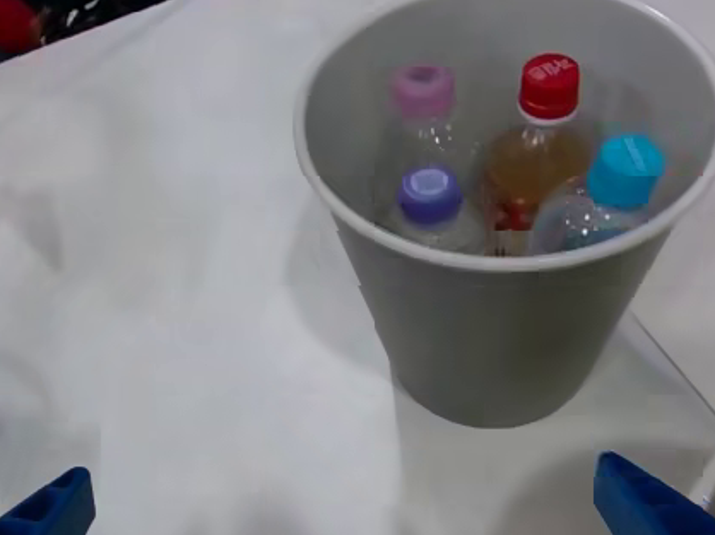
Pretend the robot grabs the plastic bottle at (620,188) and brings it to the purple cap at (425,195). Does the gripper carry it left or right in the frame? Left.
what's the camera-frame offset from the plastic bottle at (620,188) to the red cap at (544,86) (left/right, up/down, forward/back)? Left by 21 mm, then up by 60 mm, then forward by 43 mm.
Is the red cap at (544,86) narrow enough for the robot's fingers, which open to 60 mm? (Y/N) Y.
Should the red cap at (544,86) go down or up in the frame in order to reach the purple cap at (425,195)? Down.
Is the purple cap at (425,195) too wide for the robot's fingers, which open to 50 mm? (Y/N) N.
